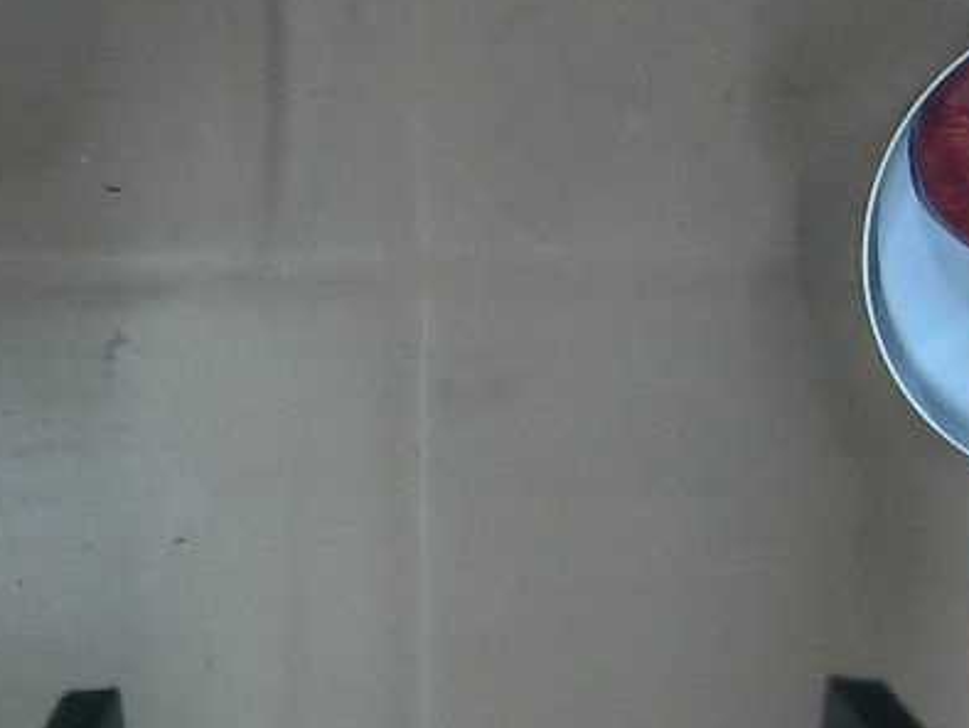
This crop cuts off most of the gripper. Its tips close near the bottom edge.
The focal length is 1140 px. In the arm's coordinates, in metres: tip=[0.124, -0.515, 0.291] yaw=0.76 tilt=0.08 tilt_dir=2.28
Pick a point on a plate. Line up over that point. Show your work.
Plate: at (943, 298)
Going straight down, the gripper lands at: (416, 434)
Error right in the picture ≈ 0.200 m
Error up in the picture ≈ 0.048 m
Picture right, in the arm's axes = (cos(yaw), sin(yaw)) = (cos(0.76), sin(0.76)) = (0.725, 0.689)
Picture up, in the arm's axes = (-sin(yaw), cos(yaw)) = (-0.689, 0.725)
Move = error right × picture right + error up × picture up = 0.200 × (0.725, 0.689) + 0.048 × (-0.689, 0.725) = (0.112, 0.173) m
Goal = tip + move = (0.124, -0.515) + (0.112, 0.173) = (0.236, -0.342) m
Length of the move = √(0.112² + 0.173²) = 0.206 m
Lined up before moving (within 0.02 m)? 0.206 ≥ 0.02, so no
